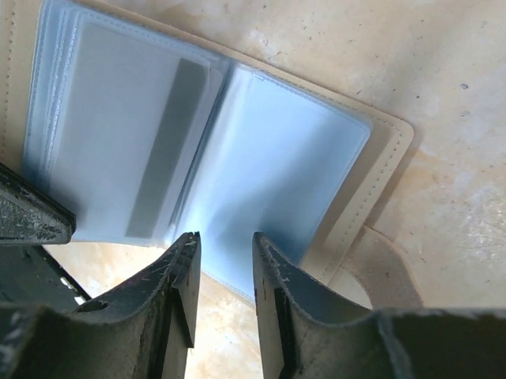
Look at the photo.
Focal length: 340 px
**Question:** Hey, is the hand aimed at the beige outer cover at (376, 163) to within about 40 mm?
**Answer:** no

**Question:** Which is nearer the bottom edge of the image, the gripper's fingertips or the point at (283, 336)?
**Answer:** the point at (283, 336)

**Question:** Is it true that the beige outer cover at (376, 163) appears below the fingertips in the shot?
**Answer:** no

